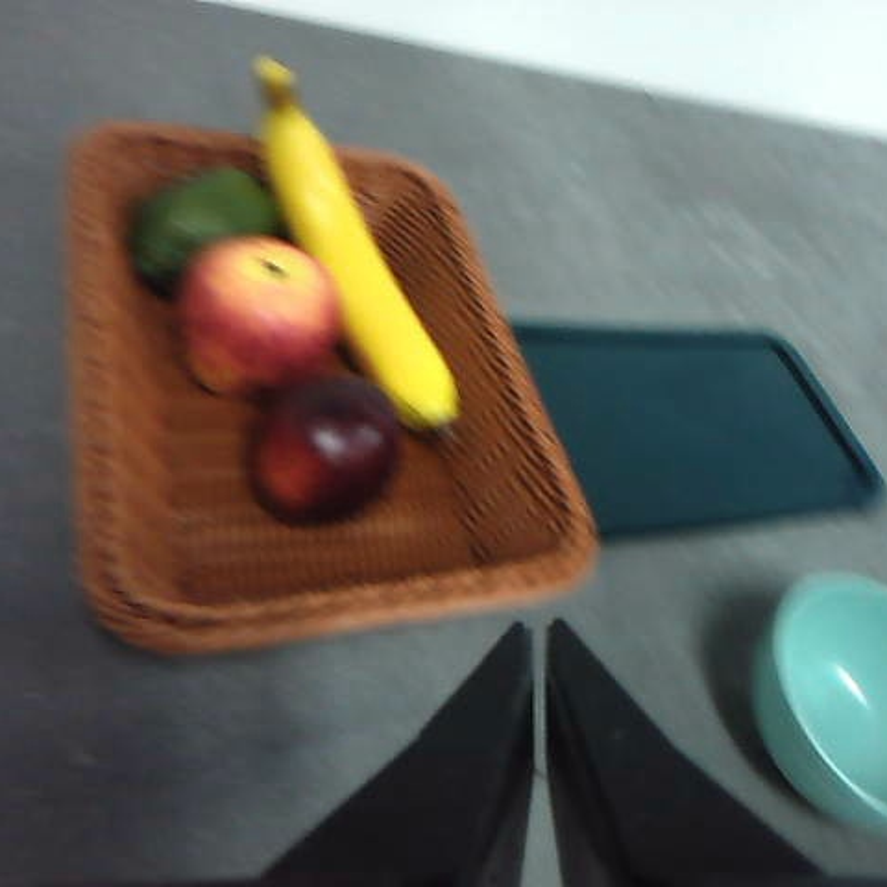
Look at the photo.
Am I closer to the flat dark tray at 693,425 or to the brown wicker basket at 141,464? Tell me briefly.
The brown wicker basket.
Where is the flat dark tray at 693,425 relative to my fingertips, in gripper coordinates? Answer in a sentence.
The TCP reaches the flat dark tray at 693,425 after a tool-frame translation of 9.7 cm to the right, 10.5 cm down and 40.0 cm forward.
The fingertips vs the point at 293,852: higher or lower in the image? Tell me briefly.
In the image, the fingertips appear higher than the point at 293,852.
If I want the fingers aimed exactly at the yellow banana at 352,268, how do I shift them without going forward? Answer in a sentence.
Adjust 9.6 cm to the left and 0.6 cm up.
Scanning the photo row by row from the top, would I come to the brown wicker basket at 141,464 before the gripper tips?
Yes.
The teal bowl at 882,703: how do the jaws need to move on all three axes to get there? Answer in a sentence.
Go 17.4 cm to the right, 20.5 cm down and 25.4 cm forward.
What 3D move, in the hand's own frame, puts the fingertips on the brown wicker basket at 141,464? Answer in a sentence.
The hand-frame displacement from the fingertips to the brown wicker basket at 141,464 is 15.9 cm to the left, 5.3 cm down and 20.5 cm forward.
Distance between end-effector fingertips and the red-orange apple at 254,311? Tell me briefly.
28.0 cm in a straight line.
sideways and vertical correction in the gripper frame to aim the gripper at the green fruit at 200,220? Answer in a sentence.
Aligning the claw with the green fruit at 200,220 in the gripper's own frame takes 16.1 cm to the left and 3.1 cm up.
